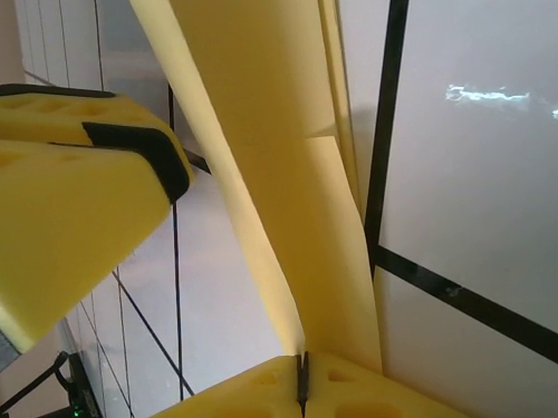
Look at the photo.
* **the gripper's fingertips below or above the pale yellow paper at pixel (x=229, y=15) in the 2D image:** Below.
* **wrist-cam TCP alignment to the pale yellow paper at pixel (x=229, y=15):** Left: 0.014 m; up: 0.070 m.
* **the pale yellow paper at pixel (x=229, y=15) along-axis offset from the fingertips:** 0.024 m.
